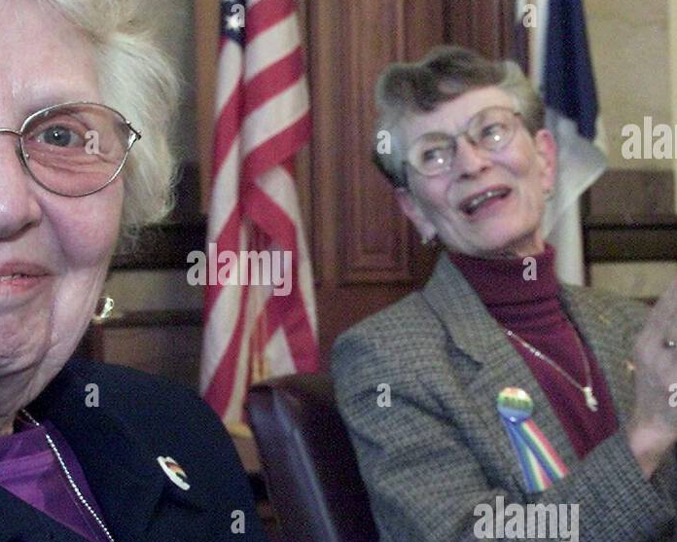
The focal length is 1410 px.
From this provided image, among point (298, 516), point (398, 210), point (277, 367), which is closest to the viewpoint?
point (298, 516)

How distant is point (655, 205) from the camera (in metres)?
5.41

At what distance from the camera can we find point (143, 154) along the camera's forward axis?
144 centimetres

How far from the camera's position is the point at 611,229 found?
5279mm

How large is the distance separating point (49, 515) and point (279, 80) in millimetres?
2977

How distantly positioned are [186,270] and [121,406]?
289 cm

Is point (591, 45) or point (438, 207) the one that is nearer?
point (438, 207)

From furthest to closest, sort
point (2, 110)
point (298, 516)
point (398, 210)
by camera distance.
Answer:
point (398, 210) > point (298, 516) > point (2, 110)

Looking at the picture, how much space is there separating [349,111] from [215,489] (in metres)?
3.65

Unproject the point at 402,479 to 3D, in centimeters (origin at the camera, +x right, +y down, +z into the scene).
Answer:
(9, 31, 207)

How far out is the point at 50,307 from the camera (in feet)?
4.23

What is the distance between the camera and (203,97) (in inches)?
181

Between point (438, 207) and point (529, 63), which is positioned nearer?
point (438, 207)

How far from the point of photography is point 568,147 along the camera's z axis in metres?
4.61

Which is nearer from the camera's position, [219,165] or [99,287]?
[99,287]

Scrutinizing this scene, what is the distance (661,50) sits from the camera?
5364 mm

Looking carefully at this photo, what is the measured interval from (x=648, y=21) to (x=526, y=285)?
319 cm

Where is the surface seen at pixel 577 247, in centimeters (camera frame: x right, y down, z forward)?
(77, -7, 464)

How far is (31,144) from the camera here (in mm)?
1241

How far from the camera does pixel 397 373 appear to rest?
2152 millimetres

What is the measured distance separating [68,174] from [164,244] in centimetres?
310

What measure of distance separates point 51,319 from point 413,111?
133 centimetres

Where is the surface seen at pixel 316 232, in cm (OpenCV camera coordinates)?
(-8, -14, 503)
